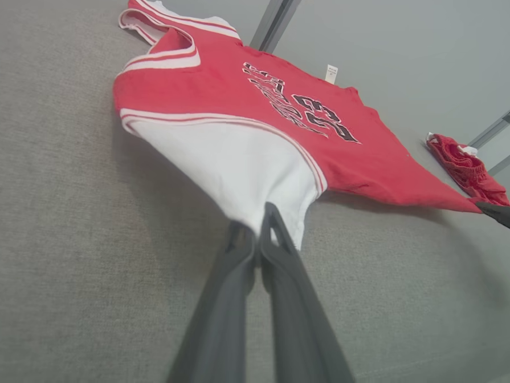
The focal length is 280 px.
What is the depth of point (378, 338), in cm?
21.2
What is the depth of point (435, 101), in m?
0.94
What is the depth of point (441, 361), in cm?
23.3
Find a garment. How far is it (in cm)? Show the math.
Position in the image: (456, 156)
Endpoints: (455, 180), (481, 160)
Apparent size = √((481 - 455)² + (180 - 160)²) = 33 px
Physical size ≈ 6.0 cm
Distance = focal length · physical size / apparent size = 280 · 6.0 / 33 = 50.9 cm
